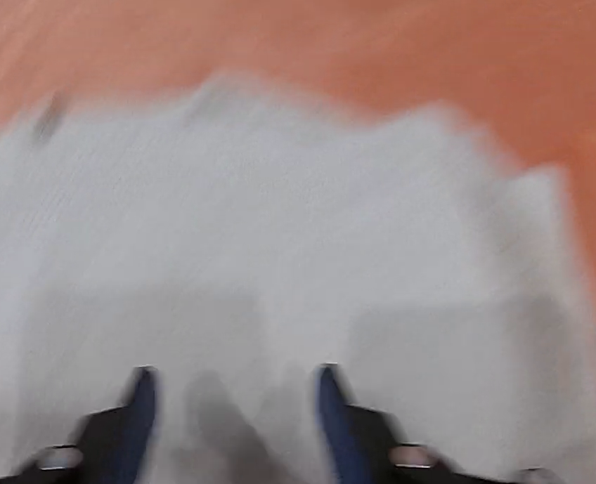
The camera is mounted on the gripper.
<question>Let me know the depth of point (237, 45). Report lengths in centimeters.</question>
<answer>Depth: 34.6 centimeters.</answer>
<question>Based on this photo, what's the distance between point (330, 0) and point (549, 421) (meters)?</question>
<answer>~0.400 meters</answer>
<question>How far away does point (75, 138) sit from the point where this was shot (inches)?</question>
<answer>10.3 inches, roughly.</answer>
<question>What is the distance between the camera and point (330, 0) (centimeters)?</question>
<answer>About 38.9 centimeters from the camera.</answer>
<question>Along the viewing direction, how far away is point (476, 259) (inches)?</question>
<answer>About 7.9 inches.</answer>
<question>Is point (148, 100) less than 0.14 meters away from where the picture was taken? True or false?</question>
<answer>false</answer>
